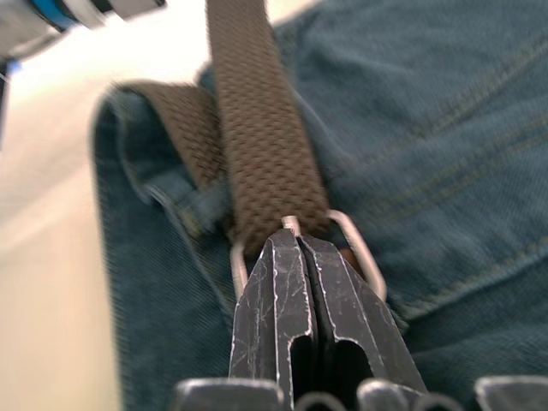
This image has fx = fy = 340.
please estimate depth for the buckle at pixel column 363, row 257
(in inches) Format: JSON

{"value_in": 3.8}

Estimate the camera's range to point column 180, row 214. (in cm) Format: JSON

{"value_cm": 12.1}

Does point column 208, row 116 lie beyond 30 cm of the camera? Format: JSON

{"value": false}

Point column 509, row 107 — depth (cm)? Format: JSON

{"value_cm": 13.4}

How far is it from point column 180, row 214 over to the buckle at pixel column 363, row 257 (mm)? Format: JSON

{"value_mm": 66}

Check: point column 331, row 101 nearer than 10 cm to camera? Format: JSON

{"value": false}

